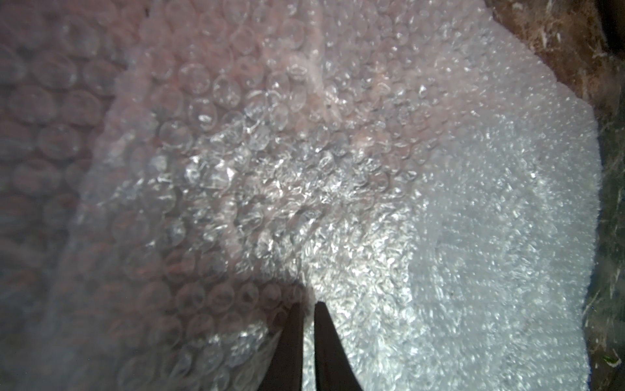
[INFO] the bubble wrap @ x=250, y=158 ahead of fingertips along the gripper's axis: 0.022 metres
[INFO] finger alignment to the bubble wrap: left 0.023 metres, up 0.058 metres
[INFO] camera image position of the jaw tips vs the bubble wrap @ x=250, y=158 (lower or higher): lower
